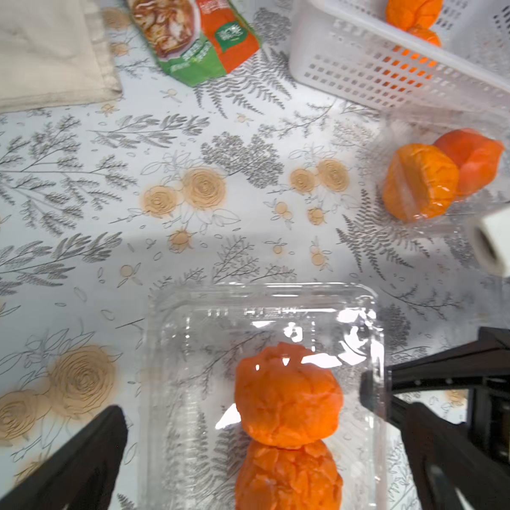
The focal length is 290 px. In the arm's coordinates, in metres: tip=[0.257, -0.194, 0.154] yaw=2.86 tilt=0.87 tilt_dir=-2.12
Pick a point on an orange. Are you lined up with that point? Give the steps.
Orange: pixel (289, 399)
Spot straight below the gripper: (206, 388)
Error right in the picture ≈ 0.038 m
Error up in the picture ≈ -0.002 m
Picture right, in the arm's axes = (cos(yaw), sin(yaw)) = (cos(2.86), sin(2.86)) = (-0.961, 0.278)
Picture up, in the arm's axes = (-sin(yaw), cos(yaw)) = (-0.278, -0.961)
Move = error right * picture right + error up * picture up = 0.038 * (-0.961, 0.278) + (-0.002) * (-0.278, -0.961) = (-0.036, 0.012) m
Goal = tip + move = (0.257, -0.194) + (-0.036, 0.012) = (0.221, -0.182) m
Distance to move = sqrt((-0.036)^2 + 0.012^2) = 0.038 m
Lined up (within 0.02 m)? 0.038 >= 0.02, so no
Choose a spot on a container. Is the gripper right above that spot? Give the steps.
Container: pixel (337, 36)
Spot straight below the gripper: (206, 388)
Error right in the picture ≈ 0.094 m
Error up in the picture ≈ 0.293 m
Picture right, in the arm's axes = (cos(yaw), sin(yaw)) = (cos(2.86), sin(2.86)) = (-0.961, 0.278)
Picture up, in the arm's axes = (-sin(yaw), cos(yaw)) = (-0.278, -0.961)
Move = error right * picture right + error up * picture up = 0.094 * (-0.961, 0.278) + 0.293 * (-0.278, -0.961) = (-0.172, -0.255) m
Goal = tip + move = (0.257, -0.194) + (-0.172, -0.255) = (0.085, -0.449) m
Distance to move = sqrt((-0.172)^2 + (-0.255)^2) = 0.308 m
Lined up (within 0.02 m)? 0.308 >= 0.02, so no
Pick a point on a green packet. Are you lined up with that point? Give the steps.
Green packet: pixel (198, 34)
Spot straight below the gripper: (206, 388)
Error right in the picture ≈ -0.033 m
Error up in the picture ≈ 0.328 m
Picture right, in the arm's axes = (cos(yaw), sin(yaw)) = (cos(2.86), sin(2.86)) = (-0.961, 0.278)
Picture up, in the arm's axes = (-sin(yaw), cos(yaw)) = (-0.278, -0.961)
Move = error right * picture right + error up * picture up = -0.033 * (-0.961, 0.278) + 0.328 * (-0.278, -0.961) = (-0.059, -0.324) m
Goal = tip + move = (0.257, -0.194) + (-0.059, -0.324) = (0.198, -0.518) m
Distance to move = sqrt((-0.059)^2 + (-0.324)^2) = 0.329 m
Lined up (within 0.02 m)? 0.329 >= 0.02, so no
